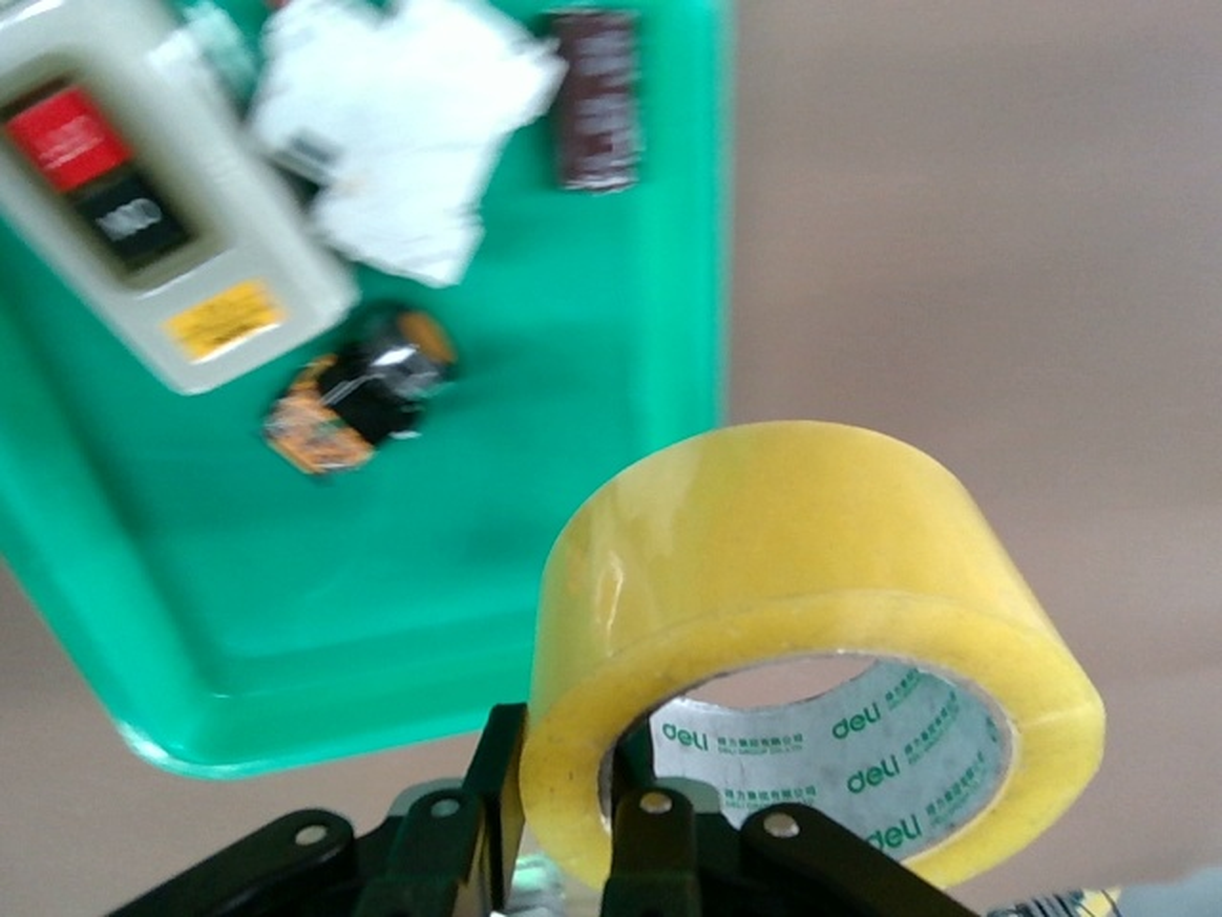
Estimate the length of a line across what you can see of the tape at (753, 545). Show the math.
Real size ≈ 9.3 cm
Edge pixels: (538, 652), (1070, 655)
Apparent size = √((1070 − 538)² + (655 − 652)²) = 532 px
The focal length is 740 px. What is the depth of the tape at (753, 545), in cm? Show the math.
Distance from the camera = focal length × real size / apparent size = 740 × 9.3 / 532 = 12.9 cm
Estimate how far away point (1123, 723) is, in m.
0.54
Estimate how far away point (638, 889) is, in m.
0.09
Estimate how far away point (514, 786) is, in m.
0.14
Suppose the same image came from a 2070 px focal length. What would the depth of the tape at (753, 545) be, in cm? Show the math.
Distance from the camera = focal length × real size / apparent size = 2070 × 9.3 / 532 = 36.2 cm
